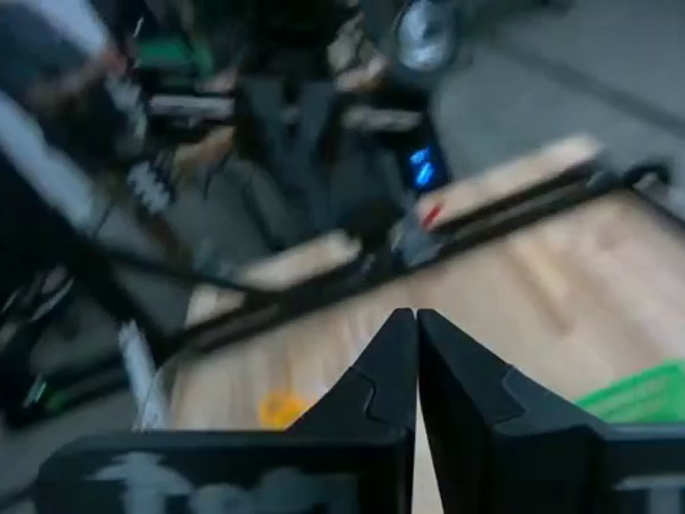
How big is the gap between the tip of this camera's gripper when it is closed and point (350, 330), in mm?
539

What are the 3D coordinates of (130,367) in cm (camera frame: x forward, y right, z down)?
(65.0, -28.5, 14.9)

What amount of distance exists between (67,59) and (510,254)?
1569 mm

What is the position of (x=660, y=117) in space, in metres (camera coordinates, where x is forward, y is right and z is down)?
(2.206, 1.604, -0.705)

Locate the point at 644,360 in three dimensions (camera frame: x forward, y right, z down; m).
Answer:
(0.444, 0.306, 0.105)

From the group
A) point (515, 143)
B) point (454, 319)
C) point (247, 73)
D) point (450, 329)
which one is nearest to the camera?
point (450, 329)

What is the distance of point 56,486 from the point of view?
0.038 meters

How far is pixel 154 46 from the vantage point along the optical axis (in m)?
0.293

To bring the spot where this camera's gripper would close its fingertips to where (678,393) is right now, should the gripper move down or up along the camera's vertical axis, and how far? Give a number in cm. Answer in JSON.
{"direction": "down", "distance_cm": 10.2}

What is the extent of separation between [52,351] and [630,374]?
9.098ft

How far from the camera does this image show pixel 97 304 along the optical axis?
632 mm

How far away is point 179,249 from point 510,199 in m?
2.158

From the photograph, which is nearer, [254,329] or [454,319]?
[454,319]

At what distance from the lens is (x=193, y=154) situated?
160.4 cm

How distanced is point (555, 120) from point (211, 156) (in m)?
1.940

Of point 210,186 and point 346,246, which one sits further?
point 210,186

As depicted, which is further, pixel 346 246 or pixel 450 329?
pixel 346 246

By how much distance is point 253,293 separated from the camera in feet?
2.178

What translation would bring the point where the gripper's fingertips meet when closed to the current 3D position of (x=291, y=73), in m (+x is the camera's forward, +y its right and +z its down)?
(0.188, -0.051, -0.134)

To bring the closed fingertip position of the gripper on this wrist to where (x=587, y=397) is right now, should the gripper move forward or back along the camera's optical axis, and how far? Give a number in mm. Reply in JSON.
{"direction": "forward", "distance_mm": 276}

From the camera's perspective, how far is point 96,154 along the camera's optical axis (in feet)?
5.338

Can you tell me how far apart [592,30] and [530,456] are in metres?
4.094

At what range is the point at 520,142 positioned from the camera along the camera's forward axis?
2512 millimetres

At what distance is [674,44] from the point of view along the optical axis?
268.9cm

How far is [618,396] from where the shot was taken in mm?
385

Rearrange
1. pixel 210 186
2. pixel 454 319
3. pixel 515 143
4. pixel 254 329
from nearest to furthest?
pixel 454 319 → pixel 254 329 → pixel 210 186 → pixel 515 143

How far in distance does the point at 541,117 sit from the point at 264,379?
2549mm
